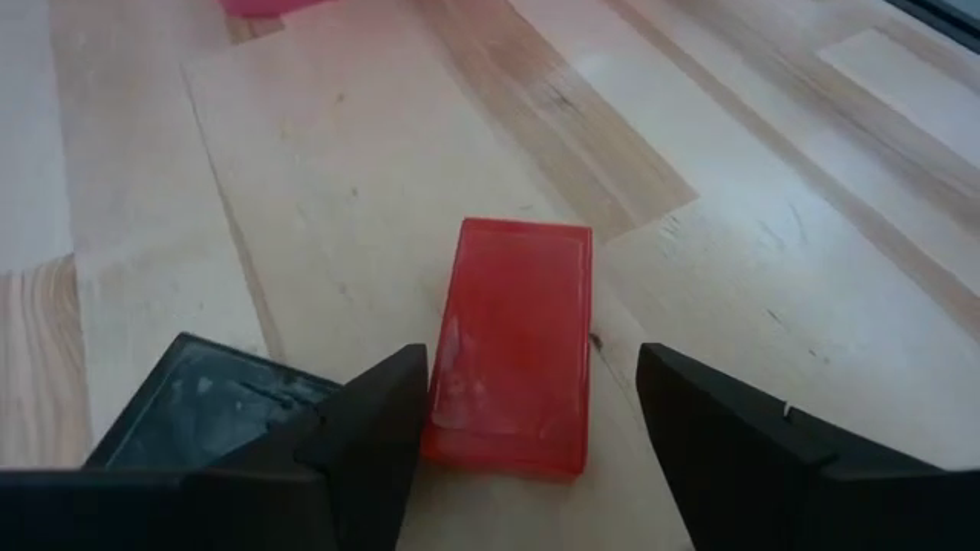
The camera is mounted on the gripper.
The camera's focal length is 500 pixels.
Query: how far left-right is the red block at [509, 389] relative to the hand
I need it in cm.
Result: 0.7 cm to the left
